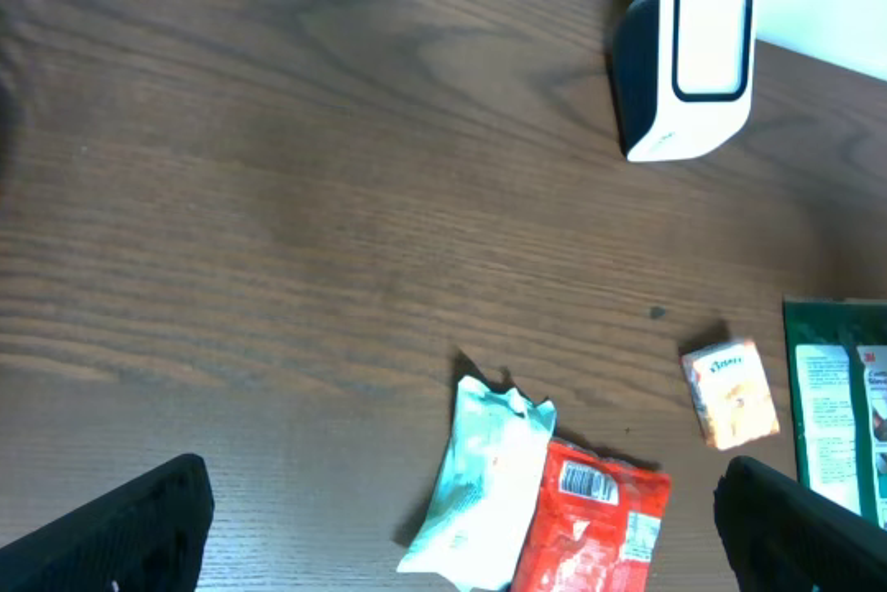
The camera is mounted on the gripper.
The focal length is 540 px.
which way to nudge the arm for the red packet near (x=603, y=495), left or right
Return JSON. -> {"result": "right"}
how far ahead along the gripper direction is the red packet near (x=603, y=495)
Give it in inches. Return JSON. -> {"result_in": 7.8}
